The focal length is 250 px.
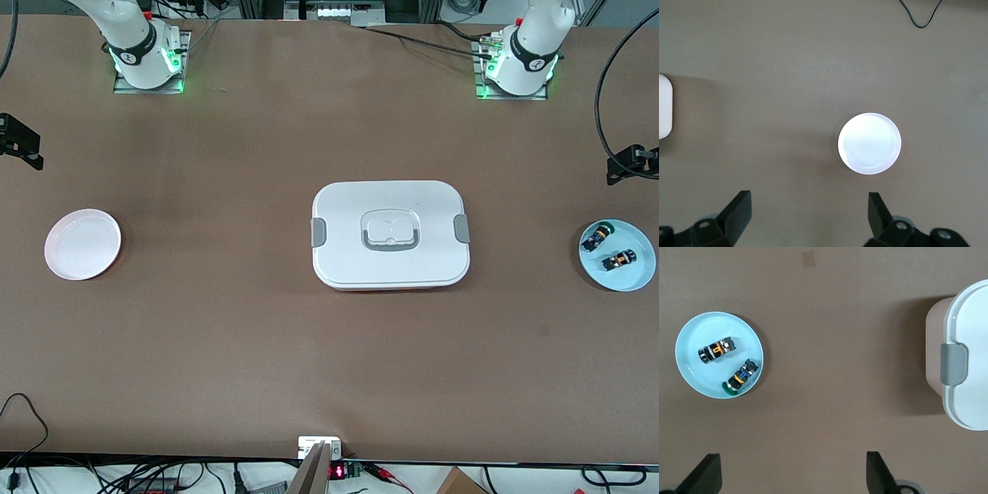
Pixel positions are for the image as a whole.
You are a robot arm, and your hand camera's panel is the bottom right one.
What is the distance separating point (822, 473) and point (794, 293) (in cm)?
42.1

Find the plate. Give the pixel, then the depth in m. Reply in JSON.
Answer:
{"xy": [694, 374], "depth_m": 0.525}

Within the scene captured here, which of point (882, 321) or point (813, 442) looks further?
point (813, 442)

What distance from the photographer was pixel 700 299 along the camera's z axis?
19.33 inches

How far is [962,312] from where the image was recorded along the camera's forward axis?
1.176 ft

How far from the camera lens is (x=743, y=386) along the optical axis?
0.526 meters

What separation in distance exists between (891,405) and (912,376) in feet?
0.254

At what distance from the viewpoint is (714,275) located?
18.91 inches

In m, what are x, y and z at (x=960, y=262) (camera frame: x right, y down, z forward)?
(0.272, -0.214, 0.492)

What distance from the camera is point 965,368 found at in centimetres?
37.8

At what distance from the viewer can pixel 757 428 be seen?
1.852ft

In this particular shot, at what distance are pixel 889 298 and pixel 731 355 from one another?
0.352 m

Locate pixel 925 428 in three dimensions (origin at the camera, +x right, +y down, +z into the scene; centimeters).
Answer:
(23.2, 13.2, 57.6)

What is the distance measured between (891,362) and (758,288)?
320mm

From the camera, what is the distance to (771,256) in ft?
1.561

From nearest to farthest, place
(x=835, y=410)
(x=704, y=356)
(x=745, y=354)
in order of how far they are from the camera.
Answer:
(x=704, y=356) < (x=745, y=354) < (x=835, y=410)

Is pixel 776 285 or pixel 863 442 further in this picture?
pixel 863 442

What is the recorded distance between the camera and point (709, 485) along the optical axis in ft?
0.430
